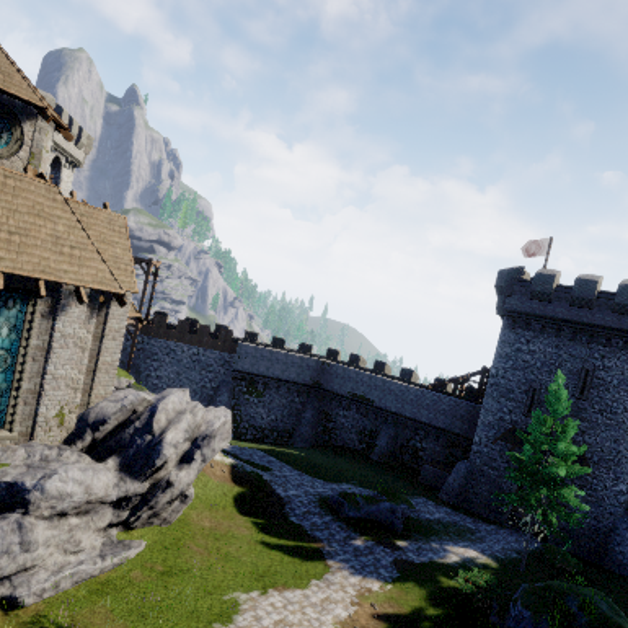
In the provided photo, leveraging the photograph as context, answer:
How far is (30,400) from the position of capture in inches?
705

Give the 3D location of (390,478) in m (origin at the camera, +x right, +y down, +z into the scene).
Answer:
(5.85, 12.61, 38.56)

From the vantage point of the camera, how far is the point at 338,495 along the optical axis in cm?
2956

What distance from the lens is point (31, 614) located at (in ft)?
48.4

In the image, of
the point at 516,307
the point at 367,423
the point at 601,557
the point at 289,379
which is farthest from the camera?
the point at 289,379

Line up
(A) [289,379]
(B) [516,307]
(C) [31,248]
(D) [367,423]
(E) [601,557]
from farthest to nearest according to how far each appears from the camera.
1. (A) [289,379]
2. (D) [367,423]
3. (B) [516,307]
4. (E) [601,557]
5. (C) [31,248]

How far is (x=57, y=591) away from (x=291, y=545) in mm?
10934

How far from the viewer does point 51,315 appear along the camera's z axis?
1803 centimetres

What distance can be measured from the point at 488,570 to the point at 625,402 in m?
13.9

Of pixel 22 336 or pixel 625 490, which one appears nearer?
pixel 22 336

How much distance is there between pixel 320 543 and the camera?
2475 cm

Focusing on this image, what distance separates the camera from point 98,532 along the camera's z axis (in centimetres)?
1824

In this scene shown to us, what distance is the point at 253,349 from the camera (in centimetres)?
4847

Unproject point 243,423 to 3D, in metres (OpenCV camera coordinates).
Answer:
(-6.57, 10.56, 49.05)

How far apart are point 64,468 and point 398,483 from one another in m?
26.4

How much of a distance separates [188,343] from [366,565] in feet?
97.4

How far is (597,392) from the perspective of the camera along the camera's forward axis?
106 feet

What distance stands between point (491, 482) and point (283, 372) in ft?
70.0

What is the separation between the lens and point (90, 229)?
74.3 ft

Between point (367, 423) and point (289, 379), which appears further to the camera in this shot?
point (289, 379)

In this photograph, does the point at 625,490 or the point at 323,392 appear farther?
the point at 323,392

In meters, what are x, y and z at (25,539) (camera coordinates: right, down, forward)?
(-8.38, 6.62, 15.06)

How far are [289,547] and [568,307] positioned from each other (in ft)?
76.0
